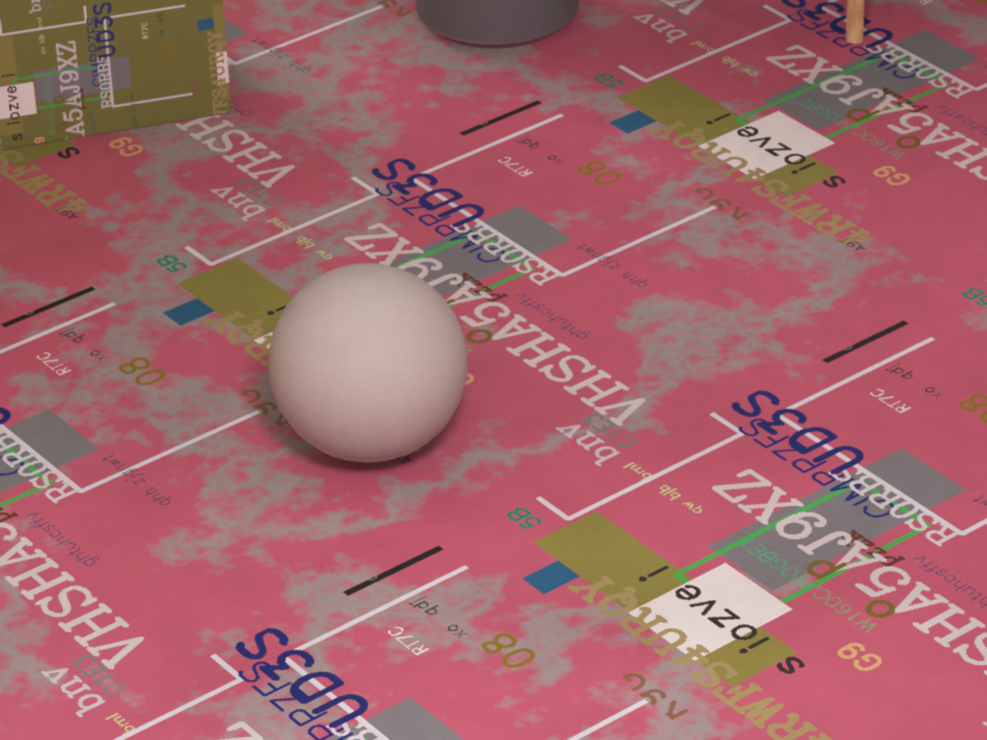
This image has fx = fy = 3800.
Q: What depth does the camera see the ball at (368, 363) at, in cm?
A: 124
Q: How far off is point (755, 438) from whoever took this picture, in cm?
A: 129
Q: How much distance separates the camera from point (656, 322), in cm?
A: 135
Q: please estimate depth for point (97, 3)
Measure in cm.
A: 144
